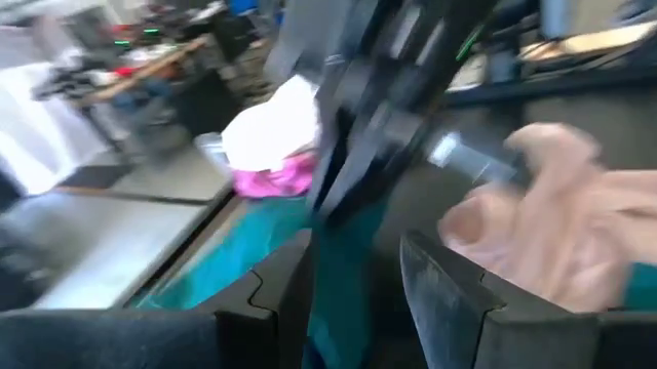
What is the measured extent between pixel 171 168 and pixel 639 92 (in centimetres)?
350.6

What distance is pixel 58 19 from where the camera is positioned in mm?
3498

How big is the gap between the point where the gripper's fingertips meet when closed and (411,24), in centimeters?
10.8

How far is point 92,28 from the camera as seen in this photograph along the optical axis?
339.7cm

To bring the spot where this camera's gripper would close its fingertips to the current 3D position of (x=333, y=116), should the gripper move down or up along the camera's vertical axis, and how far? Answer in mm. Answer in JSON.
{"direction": "up", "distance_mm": 59}

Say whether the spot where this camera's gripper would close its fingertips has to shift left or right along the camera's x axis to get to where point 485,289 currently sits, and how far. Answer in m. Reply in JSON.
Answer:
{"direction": "right", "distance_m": 0.021}

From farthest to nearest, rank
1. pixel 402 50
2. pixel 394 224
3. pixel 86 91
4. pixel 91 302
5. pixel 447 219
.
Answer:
pixel 86 91 > pixel 91 302 > pixel 394 224 > pixel 447 219 > pixel 402 50

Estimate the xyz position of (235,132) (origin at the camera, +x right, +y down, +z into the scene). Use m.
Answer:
(-0.131, -0.075, 0.458)

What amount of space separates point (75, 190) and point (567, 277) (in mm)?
4804

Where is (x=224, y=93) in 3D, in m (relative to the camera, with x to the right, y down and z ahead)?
(-1.178, -1.035, 3.665)

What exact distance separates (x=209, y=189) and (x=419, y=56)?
2663mm

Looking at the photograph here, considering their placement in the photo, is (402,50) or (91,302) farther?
(91,302)

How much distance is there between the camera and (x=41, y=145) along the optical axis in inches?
144.08

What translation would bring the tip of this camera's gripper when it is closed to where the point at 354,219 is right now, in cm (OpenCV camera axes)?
(0.4, 0.1, 9.3)

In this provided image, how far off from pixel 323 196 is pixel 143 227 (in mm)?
2739

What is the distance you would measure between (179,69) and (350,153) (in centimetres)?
412.3

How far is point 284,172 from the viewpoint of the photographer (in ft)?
1.47

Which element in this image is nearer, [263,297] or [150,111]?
[263,297]

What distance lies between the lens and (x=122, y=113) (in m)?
3.28

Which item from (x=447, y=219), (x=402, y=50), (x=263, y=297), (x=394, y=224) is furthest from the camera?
(x=394, y=224)

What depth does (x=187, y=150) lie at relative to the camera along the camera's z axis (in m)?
3.58

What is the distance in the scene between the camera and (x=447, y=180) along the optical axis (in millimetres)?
380

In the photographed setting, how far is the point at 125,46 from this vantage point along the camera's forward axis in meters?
3.53

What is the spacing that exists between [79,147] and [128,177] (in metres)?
0.89

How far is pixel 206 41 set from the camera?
391.9cm

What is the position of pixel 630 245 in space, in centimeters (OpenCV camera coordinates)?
(17.6, 3.4, 19.3)

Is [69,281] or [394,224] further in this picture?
[69,281]
